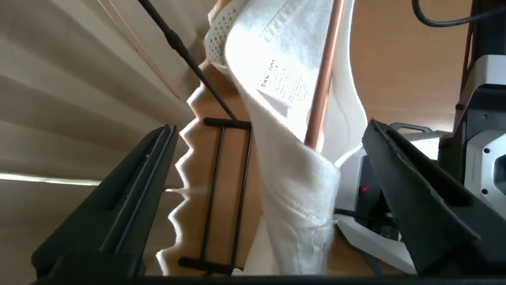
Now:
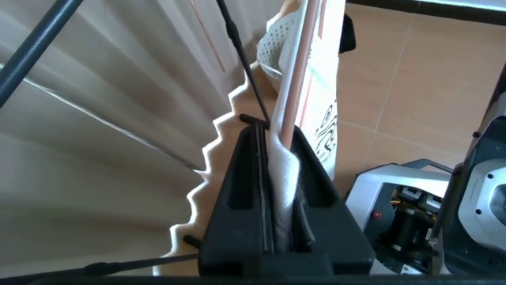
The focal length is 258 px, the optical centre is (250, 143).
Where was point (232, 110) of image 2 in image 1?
[195, 116]
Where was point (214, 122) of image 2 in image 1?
[181, 133]
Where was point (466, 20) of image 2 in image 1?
out of view
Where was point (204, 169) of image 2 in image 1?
[181, 185]
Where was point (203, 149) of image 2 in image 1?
[176, 165]
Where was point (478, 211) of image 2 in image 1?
[485, 191]
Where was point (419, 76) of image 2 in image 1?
[370, 40]
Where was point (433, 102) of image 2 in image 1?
[389, 63]
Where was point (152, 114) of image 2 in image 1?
[107, 148]
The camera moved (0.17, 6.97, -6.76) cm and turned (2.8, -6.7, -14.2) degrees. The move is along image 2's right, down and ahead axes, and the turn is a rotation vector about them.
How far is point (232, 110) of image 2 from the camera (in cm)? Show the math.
Same point in image 1: (195, 116)
Lens distortion: small
With the camera's turn undone = (195, 116) rotated by (-2.8, 6.7, 14.2) degrees = (232, 120)
Disparity in y = 120 − 110 = 10 px
Pixels from centre = 120 − 143 = -23 px
Depth = (focal length × move down − pixels from centre × move ahead) / disparity = (258 × 6.97 − (-23) × (-6.76)) / 10 = (1798.26 − 155.48) / 10 = 1642.78 / 10 = 164.3 cm
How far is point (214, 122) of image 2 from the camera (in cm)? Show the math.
Same point in image 1: (181, 133)
Lens distortion: small
With the camera's turn undone = (181, 133) rotated by (-2.8, 6.7, 14.2) degrees = (215, 133)
Disparity in y = 133 − 122 = 11 px
Pixels from centre = 133 − 143 = -10 px
Depth = (focal length × move down − pixels from centre × move ahead) / disparity = (258 × 6.97 − (-10) × (-6.76)) / 11 = (1798.26 − 67.6) / 11 = 1730.66 / 11 = 157.3 cm
